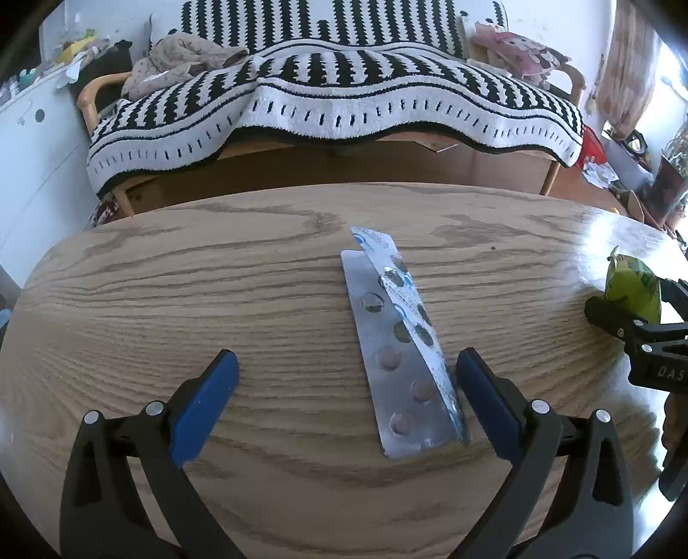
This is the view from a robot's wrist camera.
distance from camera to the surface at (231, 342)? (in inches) roughly 4.8 in
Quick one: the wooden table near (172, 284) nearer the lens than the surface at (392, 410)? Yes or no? no
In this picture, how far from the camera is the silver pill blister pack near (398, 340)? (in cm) roughly 12.4 cm
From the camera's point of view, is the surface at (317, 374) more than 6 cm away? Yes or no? yes
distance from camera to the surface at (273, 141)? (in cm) roughly 52.9 cm
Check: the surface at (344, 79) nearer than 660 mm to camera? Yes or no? yes
